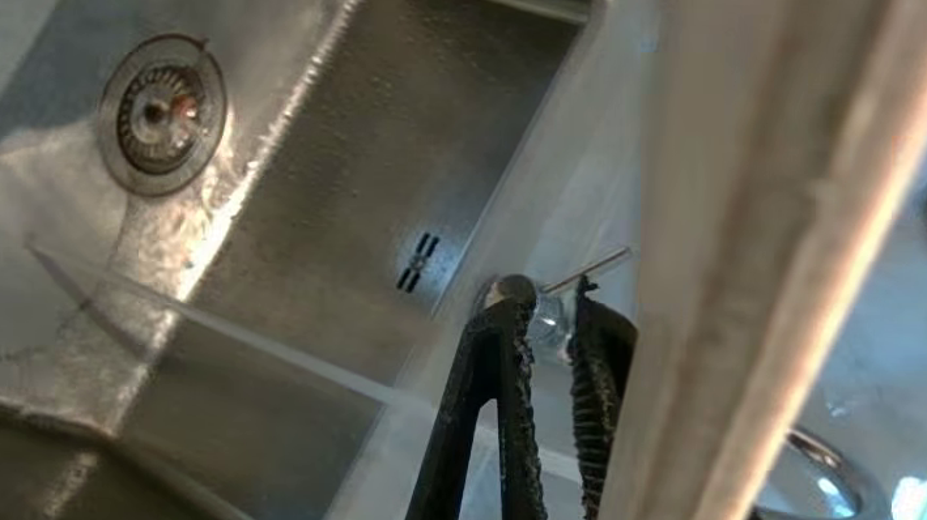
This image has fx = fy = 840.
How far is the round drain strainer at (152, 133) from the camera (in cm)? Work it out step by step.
True size: about 11.1 cm
Opposite edges: (126, 186), (198, 43)
Size in pixels = sqrt((198 - 126)^2 + (186 - 43)^2) = 160 px
Depth = focal length * true size / size in pixels = 840 * 11.1 / 160 = 58.3 cm
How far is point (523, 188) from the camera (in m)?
0.640
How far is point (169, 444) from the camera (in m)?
0.626
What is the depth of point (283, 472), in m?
0.606
